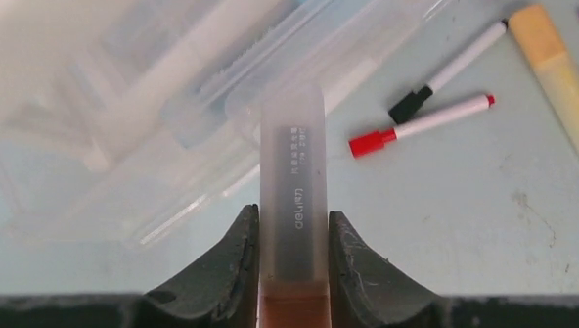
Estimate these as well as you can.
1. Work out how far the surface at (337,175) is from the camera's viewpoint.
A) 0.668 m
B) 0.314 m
B
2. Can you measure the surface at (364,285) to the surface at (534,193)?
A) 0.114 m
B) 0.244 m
B
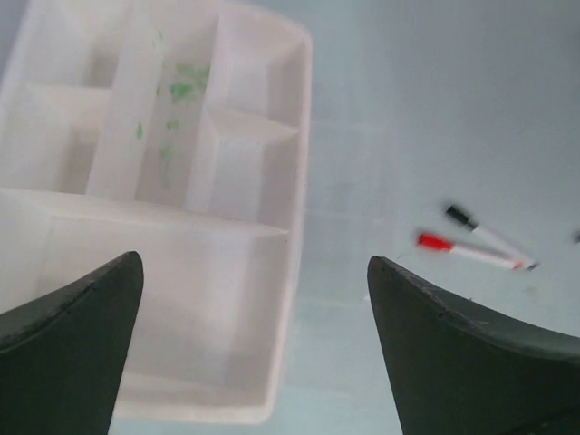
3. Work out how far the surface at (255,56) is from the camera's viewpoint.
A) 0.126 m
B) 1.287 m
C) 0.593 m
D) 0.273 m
D
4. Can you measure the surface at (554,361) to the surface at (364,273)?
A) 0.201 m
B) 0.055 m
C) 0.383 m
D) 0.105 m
C
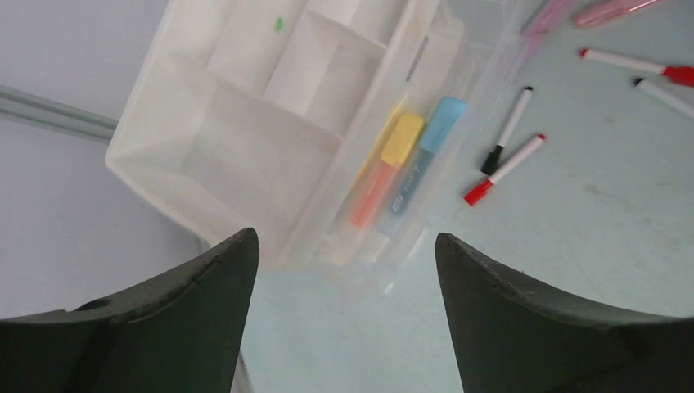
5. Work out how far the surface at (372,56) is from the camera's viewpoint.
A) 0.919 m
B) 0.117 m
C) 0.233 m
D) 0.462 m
C
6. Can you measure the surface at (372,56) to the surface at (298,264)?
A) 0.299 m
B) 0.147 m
B
